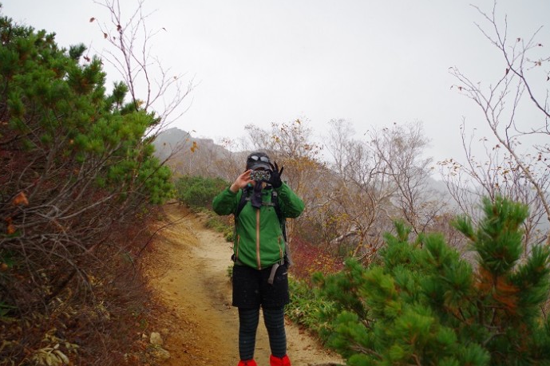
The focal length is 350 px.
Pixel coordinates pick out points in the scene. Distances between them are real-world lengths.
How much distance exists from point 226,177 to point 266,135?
4.26 metres

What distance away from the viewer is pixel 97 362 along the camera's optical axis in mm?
2747

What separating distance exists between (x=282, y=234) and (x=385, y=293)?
5.42ft

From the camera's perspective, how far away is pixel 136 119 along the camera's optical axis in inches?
101

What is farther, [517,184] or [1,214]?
[517,184]

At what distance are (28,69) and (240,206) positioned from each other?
184cm

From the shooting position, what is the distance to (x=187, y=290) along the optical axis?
263 inches

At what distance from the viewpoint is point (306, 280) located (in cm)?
742

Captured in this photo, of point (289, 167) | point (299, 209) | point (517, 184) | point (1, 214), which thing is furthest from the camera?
point (289, 167)

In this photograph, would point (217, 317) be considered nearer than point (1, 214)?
No

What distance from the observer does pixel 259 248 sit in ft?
9.51

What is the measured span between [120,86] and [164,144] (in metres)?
1.50

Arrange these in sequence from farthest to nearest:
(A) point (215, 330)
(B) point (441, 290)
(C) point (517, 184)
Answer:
(C) point (517, 184), (A) point (215, 330), (B) point (441, 290)

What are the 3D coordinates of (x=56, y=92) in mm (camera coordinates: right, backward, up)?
(-1397, -2305, 580)

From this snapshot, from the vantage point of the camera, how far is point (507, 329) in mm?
1335

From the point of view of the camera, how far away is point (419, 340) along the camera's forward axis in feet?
3.85

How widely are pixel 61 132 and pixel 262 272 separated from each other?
1804mm

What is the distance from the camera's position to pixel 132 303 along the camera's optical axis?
3959mm

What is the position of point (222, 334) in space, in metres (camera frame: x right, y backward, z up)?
(-0.75, -5.01, -2.16)

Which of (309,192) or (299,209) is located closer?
(299,209)

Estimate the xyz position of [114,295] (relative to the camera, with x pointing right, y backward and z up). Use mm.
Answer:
(-1755, -3880, -1235)

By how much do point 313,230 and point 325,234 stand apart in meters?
1.67

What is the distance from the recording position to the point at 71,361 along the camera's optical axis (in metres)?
2.65
